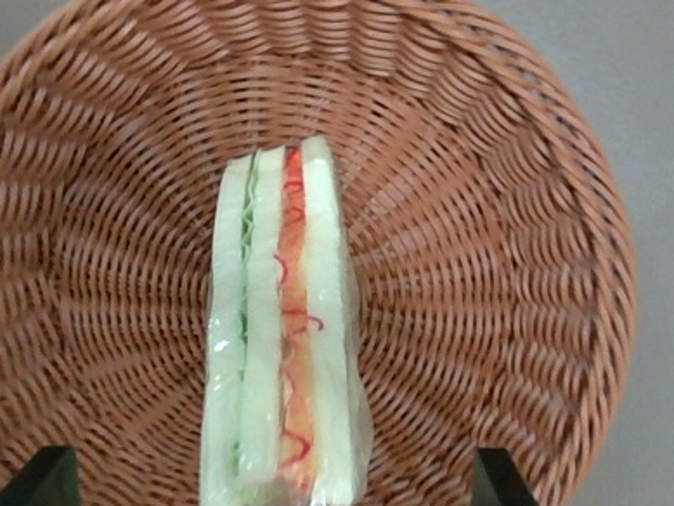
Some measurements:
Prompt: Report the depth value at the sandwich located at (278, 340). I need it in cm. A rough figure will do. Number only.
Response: 23

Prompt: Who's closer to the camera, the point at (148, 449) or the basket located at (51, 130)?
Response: basket located at (51, 130)

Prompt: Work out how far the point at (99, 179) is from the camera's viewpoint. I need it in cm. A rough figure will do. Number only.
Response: 31

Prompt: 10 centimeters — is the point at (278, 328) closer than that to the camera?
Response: no

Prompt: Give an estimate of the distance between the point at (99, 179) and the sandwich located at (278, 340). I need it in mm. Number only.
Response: 136

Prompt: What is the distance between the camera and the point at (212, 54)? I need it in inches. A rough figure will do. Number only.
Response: 11

